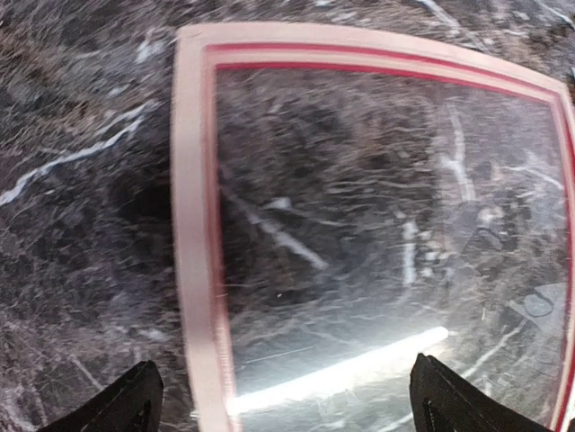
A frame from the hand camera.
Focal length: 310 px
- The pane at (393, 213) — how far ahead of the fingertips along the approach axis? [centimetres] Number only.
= 9.5
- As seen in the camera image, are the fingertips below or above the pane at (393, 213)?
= below
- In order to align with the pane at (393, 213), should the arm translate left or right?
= right
